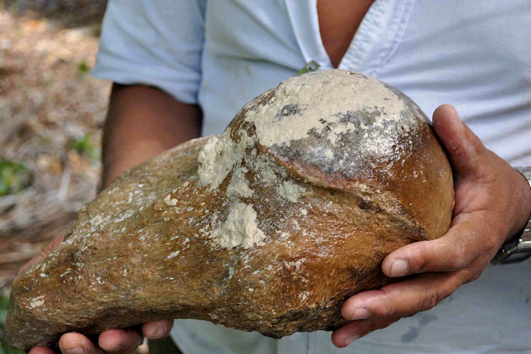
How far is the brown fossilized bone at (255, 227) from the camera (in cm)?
50.1
